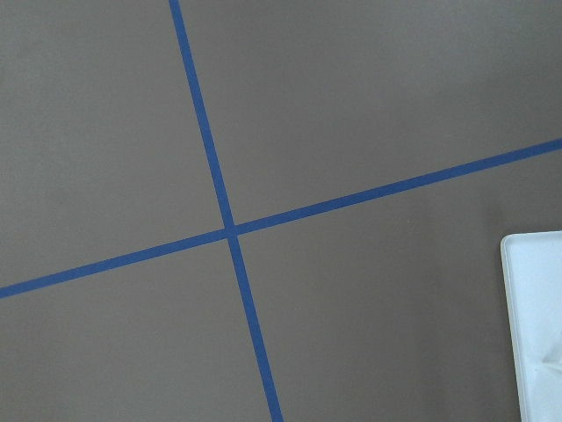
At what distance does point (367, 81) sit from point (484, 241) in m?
0.192

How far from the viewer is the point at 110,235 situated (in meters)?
0.401

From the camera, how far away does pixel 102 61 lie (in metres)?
0.422

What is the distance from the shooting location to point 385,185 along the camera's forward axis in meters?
0.397

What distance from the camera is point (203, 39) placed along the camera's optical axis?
1.383 feet

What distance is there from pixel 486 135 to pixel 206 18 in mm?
307

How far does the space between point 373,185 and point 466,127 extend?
10.9cm

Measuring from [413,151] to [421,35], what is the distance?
0.121 m

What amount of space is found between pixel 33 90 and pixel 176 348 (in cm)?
30.1

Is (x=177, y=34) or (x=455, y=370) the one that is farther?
(x=177, y=34)

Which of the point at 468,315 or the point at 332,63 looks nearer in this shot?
the point at 468,315

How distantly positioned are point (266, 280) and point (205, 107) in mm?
183

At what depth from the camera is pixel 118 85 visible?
0.419 m

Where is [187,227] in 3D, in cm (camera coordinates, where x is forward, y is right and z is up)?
(39.9, -9.2, -1.4)

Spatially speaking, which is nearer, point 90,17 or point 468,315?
point 468,315

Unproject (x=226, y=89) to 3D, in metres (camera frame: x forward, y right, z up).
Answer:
(0.414, -0.055, 0.126)

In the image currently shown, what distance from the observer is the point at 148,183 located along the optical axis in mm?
406

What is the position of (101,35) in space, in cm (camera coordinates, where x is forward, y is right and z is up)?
(42.6, -18.8, 18.6)

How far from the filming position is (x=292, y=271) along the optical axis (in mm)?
391

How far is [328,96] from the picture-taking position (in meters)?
0.410

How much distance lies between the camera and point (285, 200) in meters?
0.399
